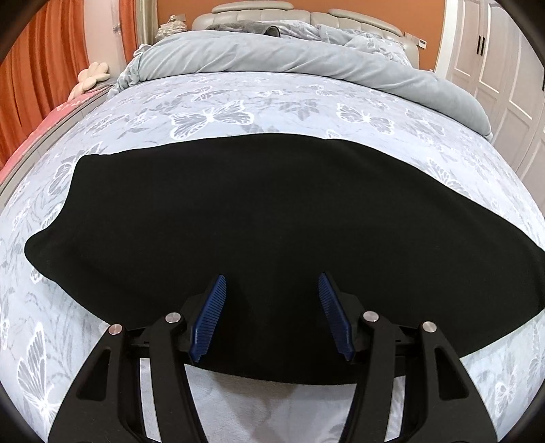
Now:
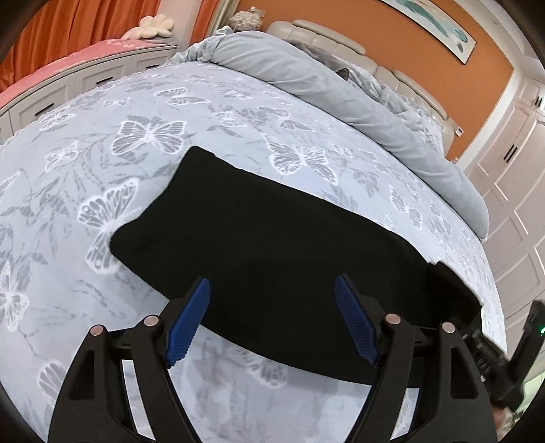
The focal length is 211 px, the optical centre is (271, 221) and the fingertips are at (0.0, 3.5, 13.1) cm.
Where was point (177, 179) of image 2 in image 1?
[73, 187]
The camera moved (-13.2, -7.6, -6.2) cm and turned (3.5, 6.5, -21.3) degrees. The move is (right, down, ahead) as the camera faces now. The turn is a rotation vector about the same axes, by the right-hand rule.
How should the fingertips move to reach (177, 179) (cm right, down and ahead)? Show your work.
Same point in image 1: (73, 187)
Lens distortion: too large to triangulate
Estimated depth: about 20.8 cm
Right of the camera: about -10.1 cm
Down from the camera: about -4.5 cm
From the fingertips = (right, down, depth) - fingertips = (-10.1, -4.5, 20.8) - (0.0, 3.5, 13.1) = (-10.1, -8.0, 7.7) cm
Between the fingers? no
